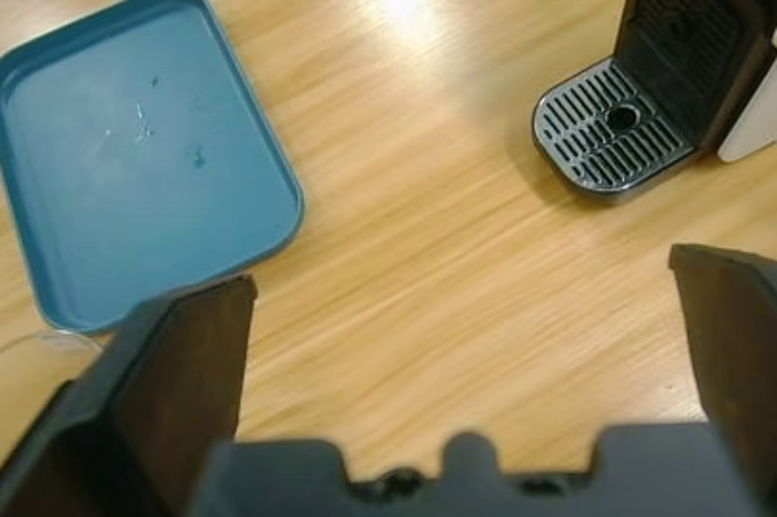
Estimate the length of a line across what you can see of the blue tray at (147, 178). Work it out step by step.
Actual size ≈ 16.8 cm
Edge pixels: (12, 210), (254, 101)
Apparent size = √((254 - 12)² + (210 - 101)²) = 265 px
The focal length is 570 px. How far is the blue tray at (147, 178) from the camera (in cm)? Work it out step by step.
Distance = focal length × actual size / apparent size = 570 × 16.8 / 265 = 36.1 cm
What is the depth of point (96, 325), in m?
0.334
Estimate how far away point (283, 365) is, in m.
0.327
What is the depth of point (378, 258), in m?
0.346
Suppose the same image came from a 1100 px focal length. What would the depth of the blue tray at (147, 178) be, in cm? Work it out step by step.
Distance = focal length × actual size / apparent size = 1100 × 16.8 / 265 = 69.7 cm
